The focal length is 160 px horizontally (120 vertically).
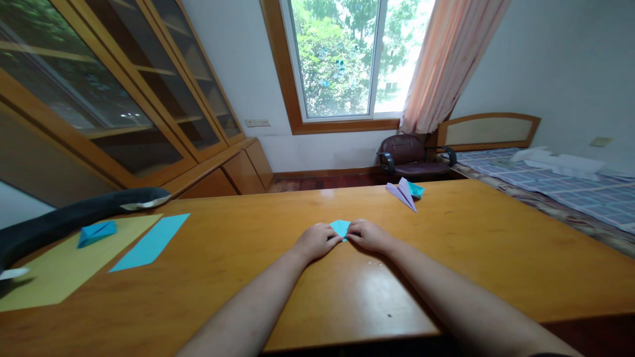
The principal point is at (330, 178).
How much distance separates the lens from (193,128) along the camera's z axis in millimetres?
1517

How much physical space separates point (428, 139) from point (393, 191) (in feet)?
5.000

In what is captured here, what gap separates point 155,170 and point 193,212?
475mm

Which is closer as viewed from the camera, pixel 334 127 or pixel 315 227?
pixel 315 227

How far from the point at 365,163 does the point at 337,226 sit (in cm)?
161.8

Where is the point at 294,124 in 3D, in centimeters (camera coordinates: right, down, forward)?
(-37.2, -74.5, 160.4)

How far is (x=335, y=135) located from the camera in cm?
171.3

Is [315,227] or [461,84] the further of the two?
[461,84]

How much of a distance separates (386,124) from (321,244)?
1.782 meters

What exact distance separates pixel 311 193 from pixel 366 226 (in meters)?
0.328

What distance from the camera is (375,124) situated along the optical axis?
66.28 inches

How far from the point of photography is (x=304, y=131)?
1.643m

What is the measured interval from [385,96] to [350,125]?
7.390 m

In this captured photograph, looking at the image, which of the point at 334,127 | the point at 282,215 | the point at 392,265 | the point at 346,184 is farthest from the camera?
the point at 346,184

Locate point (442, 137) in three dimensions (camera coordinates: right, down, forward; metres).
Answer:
(1.199, -0.585, 1.661)

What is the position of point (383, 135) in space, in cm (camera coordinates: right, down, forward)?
(59.1, -63.9, 173.3)

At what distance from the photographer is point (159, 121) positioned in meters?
0.775

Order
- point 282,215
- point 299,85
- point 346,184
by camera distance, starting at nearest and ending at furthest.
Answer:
1. point 282,215
2. point 299,85
3. point 346,184

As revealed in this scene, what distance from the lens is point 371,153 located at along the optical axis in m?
1.802

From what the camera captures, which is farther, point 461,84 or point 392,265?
point 461,84

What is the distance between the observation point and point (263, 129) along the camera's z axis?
165.8 centimetres

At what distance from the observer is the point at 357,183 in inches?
76.02

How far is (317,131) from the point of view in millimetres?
1659
